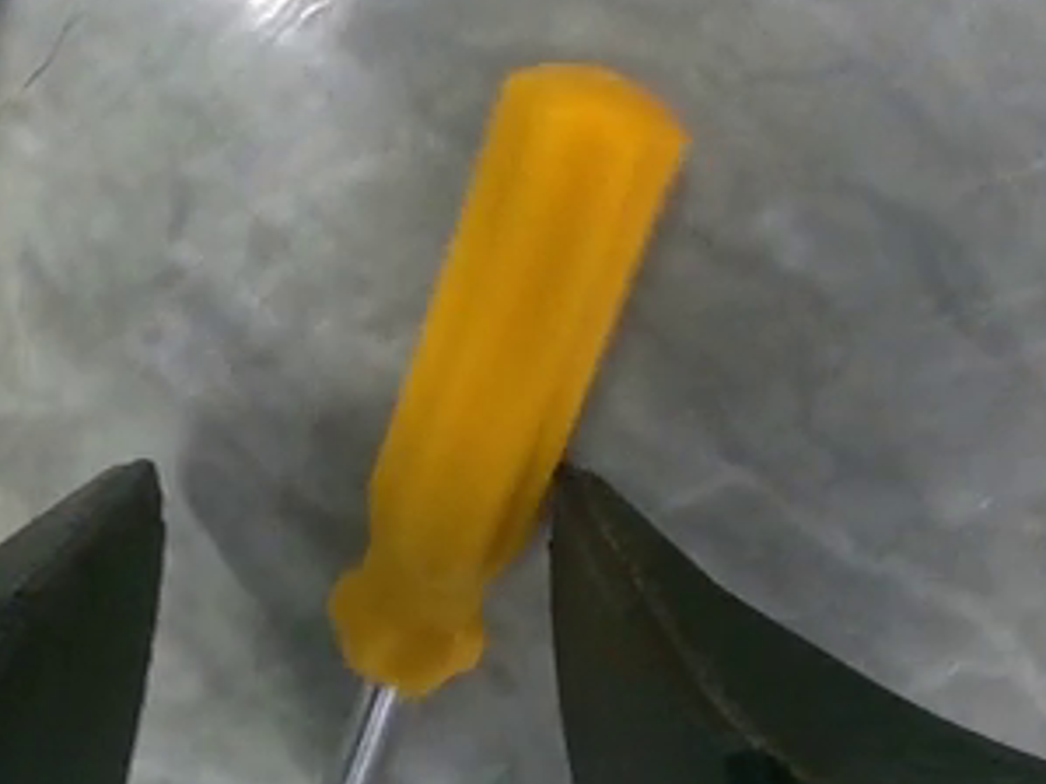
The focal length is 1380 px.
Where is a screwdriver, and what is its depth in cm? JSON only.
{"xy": [575, 166], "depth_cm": 12.6}
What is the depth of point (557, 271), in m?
0.130
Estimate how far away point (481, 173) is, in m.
0.133
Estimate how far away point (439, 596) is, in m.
0.148
